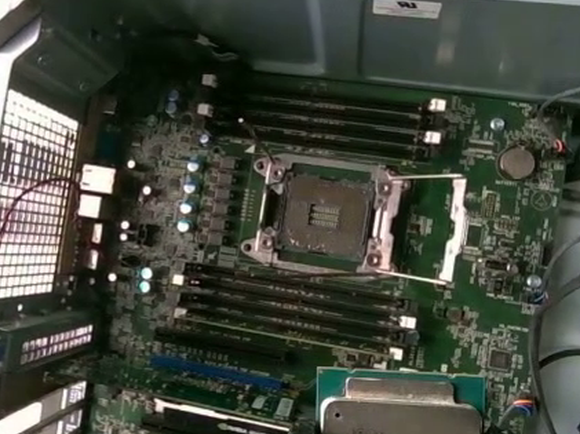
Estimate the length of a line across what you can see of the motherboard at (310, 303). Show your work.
Actual size ≈ 27.6 cm
Opposite edges: (99, 282), (526, 325)
Size in pixels = √((526 - 99)² + (325 - 282)²) = 429 px
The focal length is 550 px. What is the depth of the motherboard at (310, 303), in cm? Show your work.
Distance = focal length · actual size / size in pixels = 550 · 27.6 / 429 = 35.4 cm
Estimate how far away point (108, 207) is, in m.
0.36
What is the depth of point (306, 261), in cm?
35.4
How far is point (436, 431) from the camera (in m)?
0.14
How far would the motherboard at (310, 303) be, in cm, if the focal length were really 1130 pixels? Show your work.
Distance = focal length · actual size / size in pixels = 1130 · 27.6 / 429 = 72.7 cm
